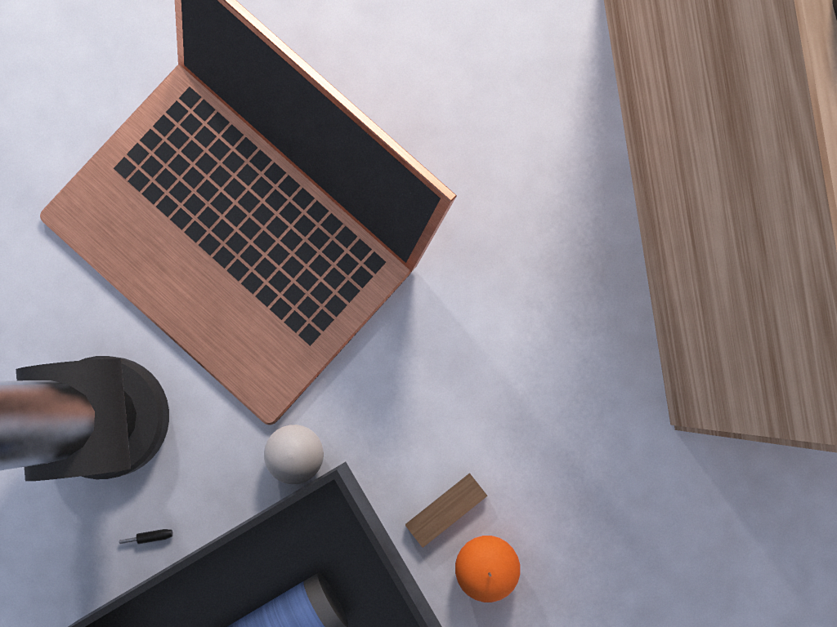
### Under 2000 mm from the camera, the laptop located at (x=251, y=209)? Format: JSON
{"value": true}

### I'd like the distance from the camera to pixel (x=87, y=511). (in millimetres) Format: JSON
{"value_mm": 1096}

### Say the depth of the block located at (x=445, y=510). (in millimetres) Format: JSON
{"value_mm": 1081}

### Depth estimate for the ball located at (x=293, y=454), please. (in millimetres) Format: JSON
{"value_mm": 1044}

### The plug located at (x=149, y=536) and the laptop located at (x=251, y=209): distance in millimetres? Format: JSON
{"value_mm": 333}

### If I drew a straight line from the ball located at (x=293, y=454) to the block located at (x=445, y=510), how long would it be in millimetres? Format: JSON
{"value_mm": 159}

